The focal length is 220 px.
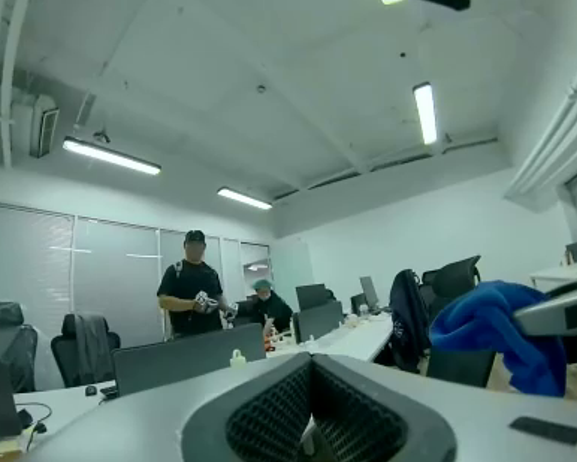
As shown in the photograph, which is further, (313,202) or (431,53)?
(313,202)

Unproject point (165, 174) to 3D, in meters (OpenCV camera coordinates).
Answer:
(-1.914, -0.896, 3.279)

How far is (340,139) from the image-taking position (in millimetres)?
3195

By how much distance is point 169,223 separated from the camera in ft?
10.431

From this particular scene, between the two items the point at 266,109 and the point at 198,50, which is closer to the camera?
the point at 198,50

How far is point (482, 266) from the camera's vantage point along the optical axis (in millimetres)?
2788

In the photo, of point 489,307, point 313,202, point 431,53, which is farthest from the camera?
point 313,202

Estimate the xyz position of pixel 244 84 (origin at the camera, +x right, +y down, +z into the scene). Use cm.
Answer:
(-51.0, -165.0, 231.6)

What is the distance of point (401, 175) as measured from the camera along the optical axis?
381.7cm

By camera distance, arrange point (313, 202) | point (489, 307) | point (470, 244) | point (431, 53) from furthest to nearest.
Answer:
point (313, 202), point (470, 244), point (431, 53), point (489, 307)

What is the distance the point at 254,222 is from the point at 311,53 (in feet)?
10.795

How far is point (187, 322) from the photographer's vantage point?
168.0 centimetres

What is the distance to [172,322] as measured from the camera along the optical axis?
1671mm

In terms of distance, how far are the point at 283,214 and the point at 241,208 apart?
1.052m

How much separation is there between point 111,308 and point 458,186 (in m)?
5.342

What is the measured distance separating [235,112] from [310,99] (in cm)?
95.1

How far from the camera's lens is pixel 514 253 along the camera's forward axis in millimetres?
2510

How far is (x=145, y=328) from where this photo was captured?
2503 mm

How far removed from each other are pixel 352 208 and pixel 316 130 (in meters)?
1.700

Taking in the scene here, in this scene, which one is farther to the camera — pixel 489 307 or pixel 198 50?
pixel 198 50

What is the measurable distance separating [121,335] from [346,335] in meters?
2.592

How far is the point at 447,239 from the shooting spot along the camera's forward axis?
317.7 cm

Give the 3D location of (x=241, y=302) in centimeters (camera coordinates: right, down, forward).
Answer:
(-51.7, 77.3, 235.2)
